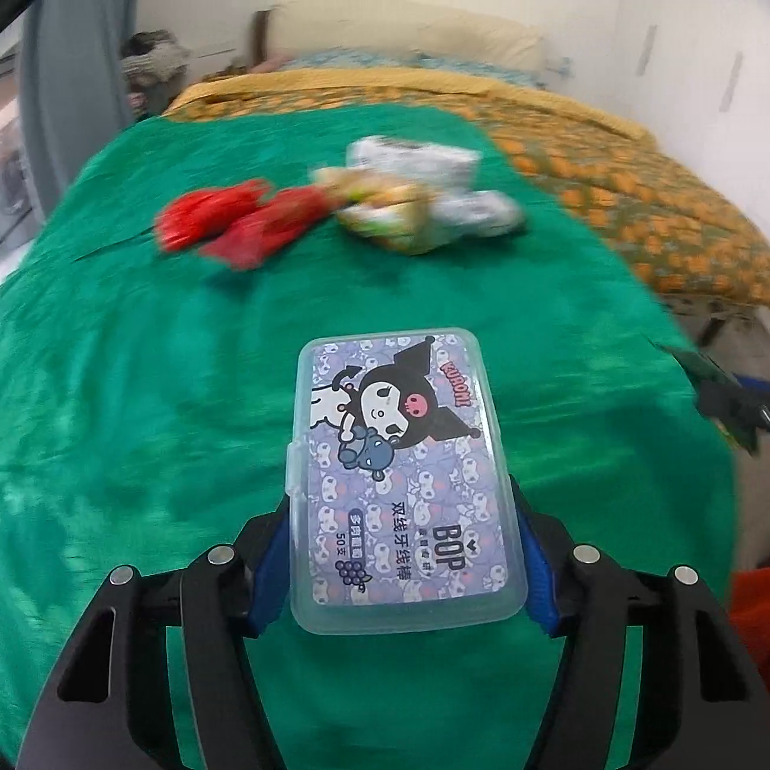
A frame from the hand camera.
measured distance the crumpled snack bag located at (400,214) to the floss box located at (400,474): 16.8 centimeters
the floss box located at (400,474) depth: 9.3 centimeters
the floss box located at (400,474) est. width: 6.0 centimeters
